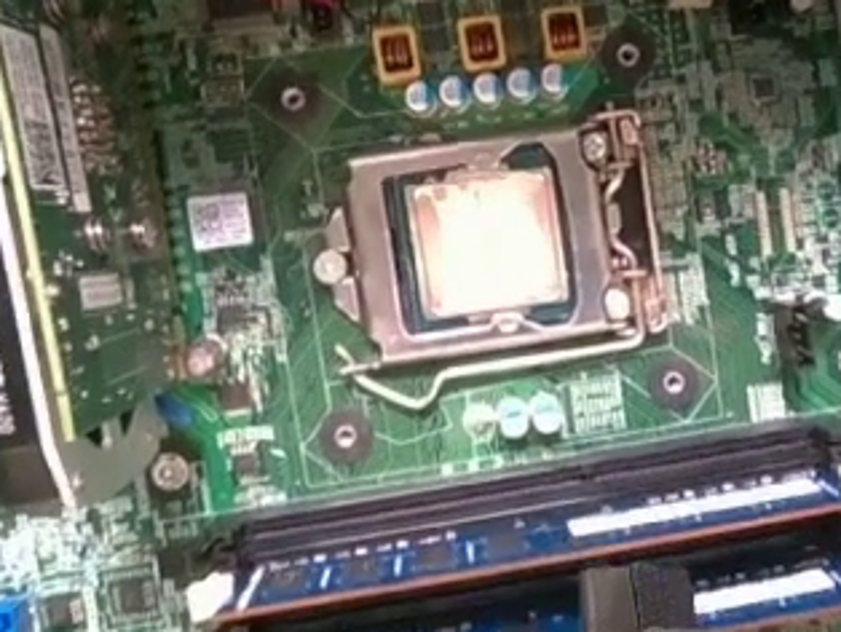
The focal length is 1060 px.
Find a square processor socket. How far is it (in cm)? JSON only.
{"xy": [510, 242], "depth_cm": 23.4}
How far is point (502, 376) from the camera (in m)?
0.24
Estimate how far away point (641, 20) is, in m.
0.24
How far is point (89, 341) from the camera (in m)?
0.17
